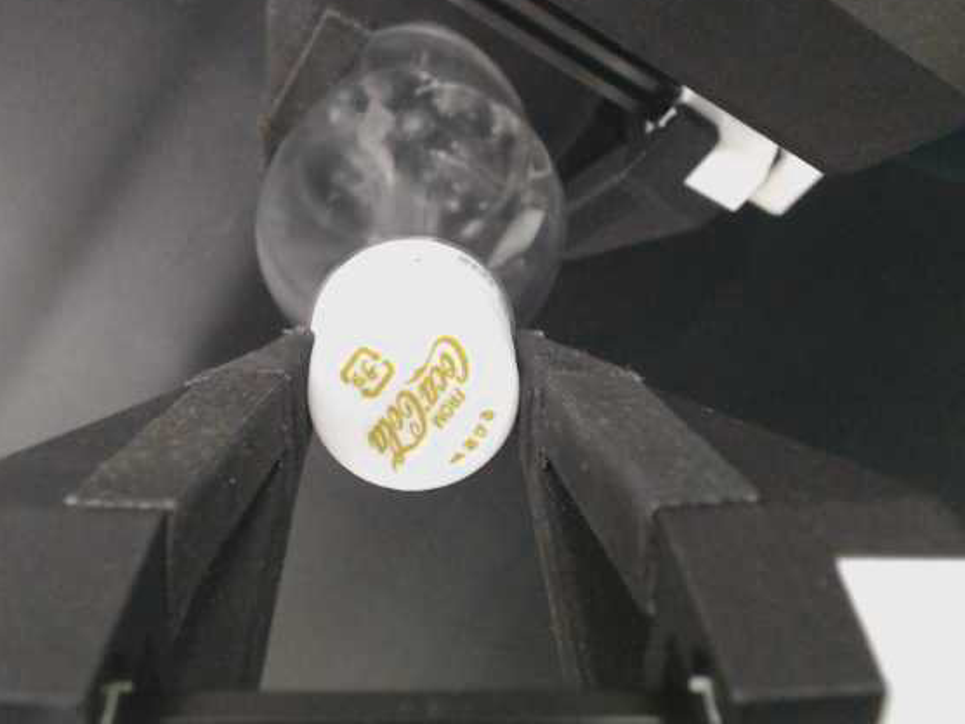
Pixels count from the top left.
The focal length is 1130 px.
Determine the physical width of the white bottle cap. (in cm) Leave out the unit.
2.8

How far into the scene is the white bottle cap, counting from the camera, in cm? Leave out the unit.
15.0

